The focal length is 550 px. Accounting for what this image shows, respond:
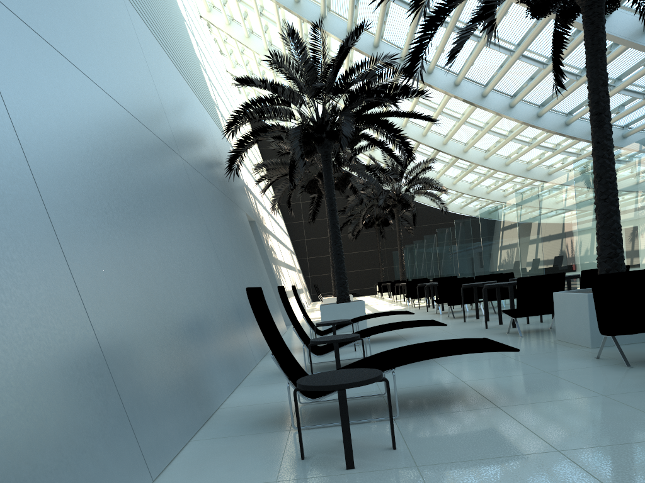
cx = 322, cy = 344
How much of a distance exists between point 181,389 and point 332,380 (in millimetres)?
1715

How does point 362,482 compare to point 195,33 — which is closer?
point 362,482

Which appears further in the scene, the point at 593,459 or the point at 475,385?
the point at 475,385

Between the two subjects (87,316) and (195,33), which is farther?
(195,33)

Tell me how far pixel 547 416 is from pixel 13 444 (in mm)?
3292

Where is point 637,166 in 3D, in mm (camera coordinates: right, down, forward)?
(4625, -2604, 8057)

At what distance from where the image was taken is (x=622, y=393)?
4278 millimetres

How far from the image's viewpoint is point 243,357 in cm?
759

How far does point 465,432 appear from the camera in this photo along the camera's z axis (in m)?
3.74

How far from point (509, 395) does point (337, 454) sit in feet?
6.04

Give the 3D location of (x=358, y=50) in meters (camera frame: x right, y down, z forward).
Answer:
(1.15, -9.50, 17.78)

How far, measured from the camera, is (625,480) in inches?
105

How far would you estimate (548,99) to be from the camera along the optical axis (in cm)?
1726

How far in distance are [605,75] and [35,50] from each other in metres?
6.20

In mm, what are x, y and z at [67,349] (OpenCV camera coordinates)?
(-1376, 31, 2958)

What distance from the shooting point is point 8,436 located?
2.25 m

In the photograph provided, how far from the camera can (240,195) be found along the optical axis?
1466 centimetres

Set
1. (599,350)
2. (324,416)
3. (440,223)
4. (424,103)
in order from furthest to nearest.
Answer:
(440,223), (424,103), (599,350), (324,416)

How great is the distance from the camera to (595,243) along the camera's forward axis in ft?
29.9

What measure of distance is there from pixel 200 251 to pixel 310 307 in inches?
823

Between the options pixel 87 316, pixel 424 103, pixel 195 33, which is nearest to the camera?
pixel 87 316

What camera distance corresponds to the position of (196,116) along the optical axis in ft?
37.2

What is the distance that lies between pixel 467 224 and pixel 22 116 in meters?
15.6
